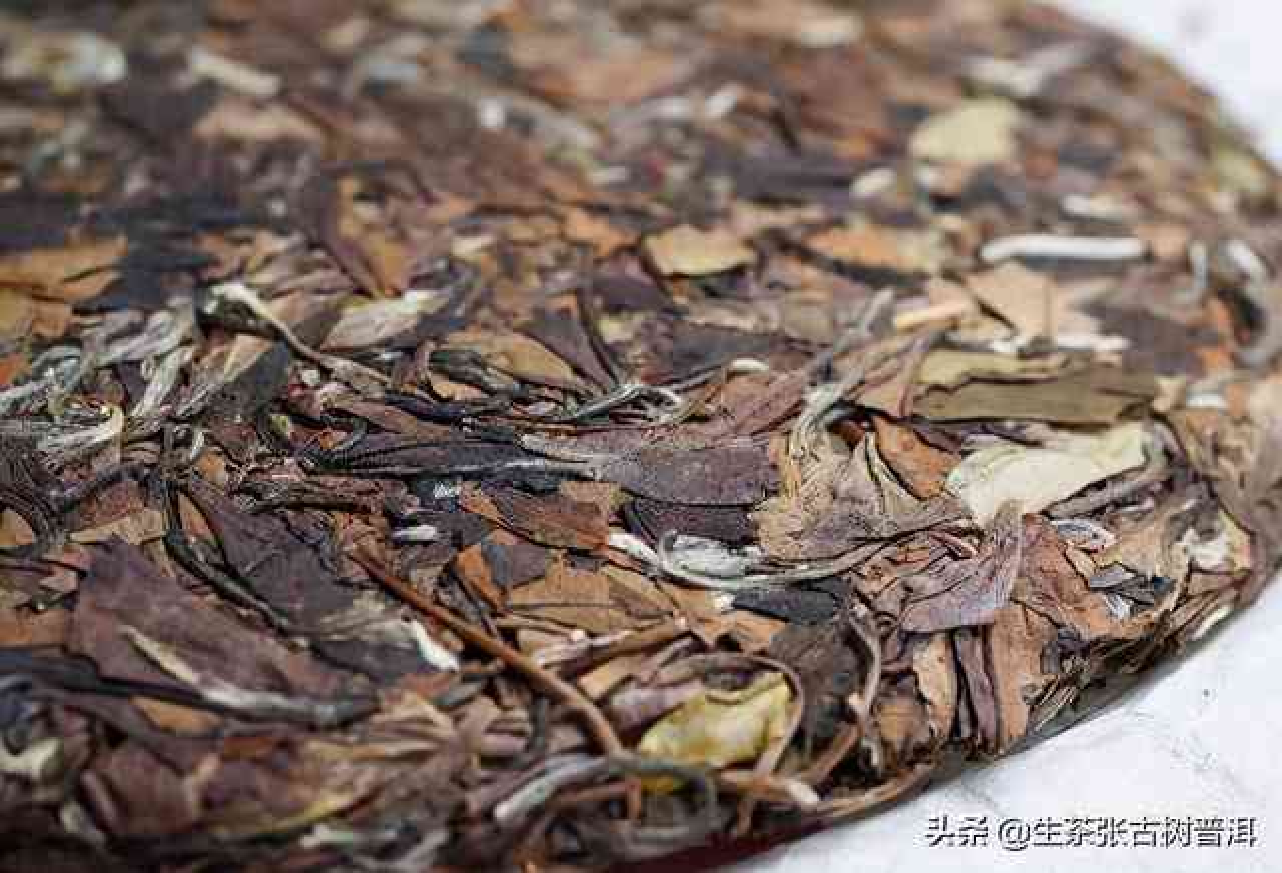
The surface at <599, 577> and the surface at <1072, 259>: how much farther off is the second one? Tell me briefly.
by 4.9cm
How far away does the broken leaf fragment located at <1042, 469> sit from the point where this was shot? Tell me briefly.
Somewhere near 25.0cm.
Estimate how far the surface at <1132, 317> lies from the broken leaf fragment located at <1042, 469> in the physical scene. Tell me briefly.
About 3.3cm apart.
If I'm looking through this camera, how far away is the dried tea leaf located at <1044, 399>? Answer in a sentence.
That's 26.0cm.
